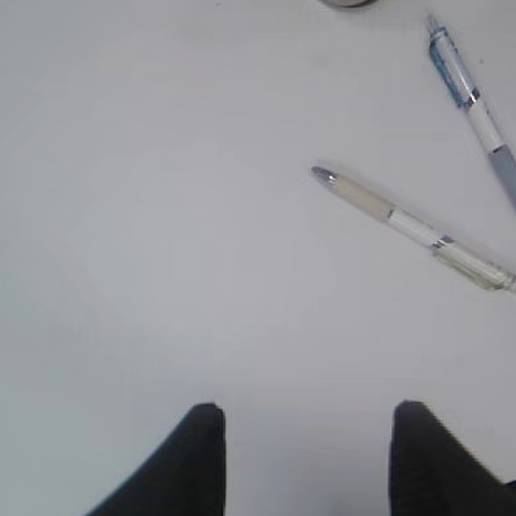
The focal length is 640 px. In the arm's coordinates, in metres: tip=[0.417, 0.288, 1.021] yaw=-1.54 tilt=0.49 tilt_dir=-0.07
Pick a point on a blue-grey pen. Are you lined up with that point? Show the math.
Blue-grey pen: pixel (445, 56)
Spot straight below the gripper: (280, 386)
Error right in the image ≈ 0.098 m
Error up in the image ≈ 0.199 m
Image right, in the arm's axes = (cos(yaw), sin(yaw)) = (cos(-1.54), sin(-1.54)) = (0.031, -1.000)
Image up, in the arm's axes = (-sin(yaw), cos(yaw)) = (1.000, 0.031)
Move = error right × image right + error up × image up = 0.098 × (0.031, -1.000) + 0.199 × (1.000, 0.031) = (0.202, -0.092) m
Goal = tip + move = (0.417, 0.288) + (0.202, -0.092) = (0.619, 0.196) m
Distance to move = √(0.202² + (-0.092)²) = 0.222 m
Lined up (within 0.02 m)? 0.222 ≥ 0.02, so no
